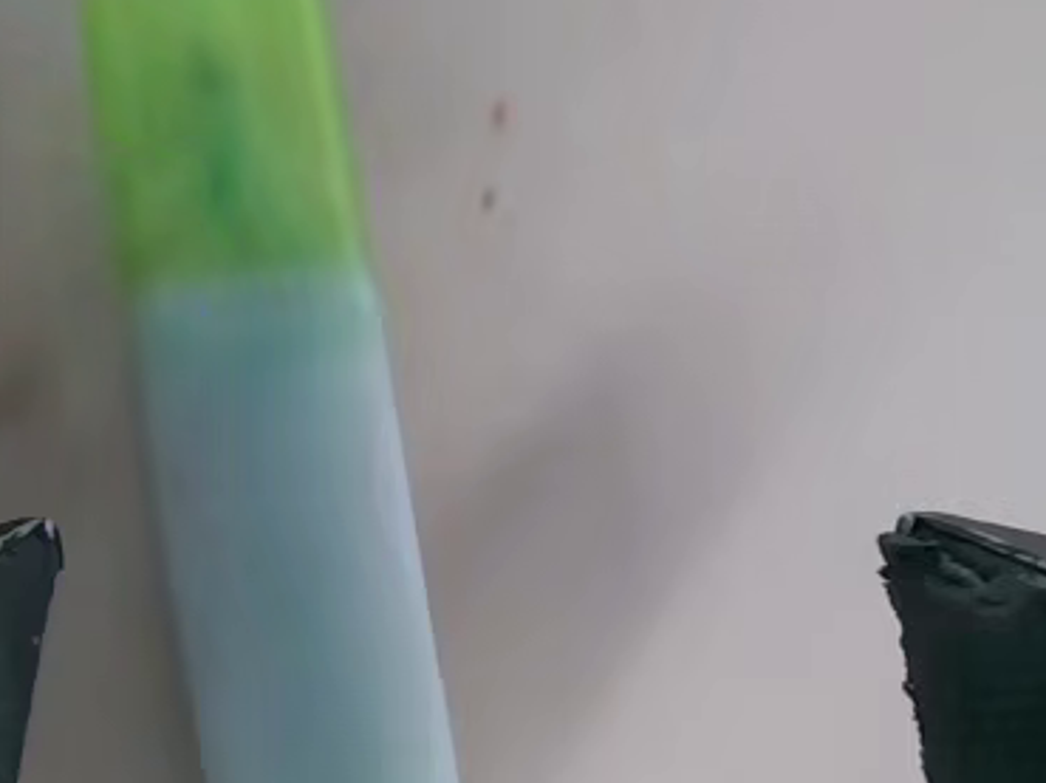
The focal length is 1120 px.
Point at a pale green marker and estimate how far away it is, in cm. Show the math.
Position in the image: (284, 501)
Endpoints: (161, 527), (409, 485)
Size in the image = √((409 - 161)² + (527 - 485)²) = 252 px
Physical size ≈ 2.6 cm
Distance from the camera = focal length · physical size / size in the image = 1120 · 2.6 / 252 = 11.6 cm
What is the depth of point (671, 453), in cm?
14.0
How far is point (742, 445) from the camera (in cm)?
14.5
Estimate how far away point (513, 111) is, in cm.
14.0
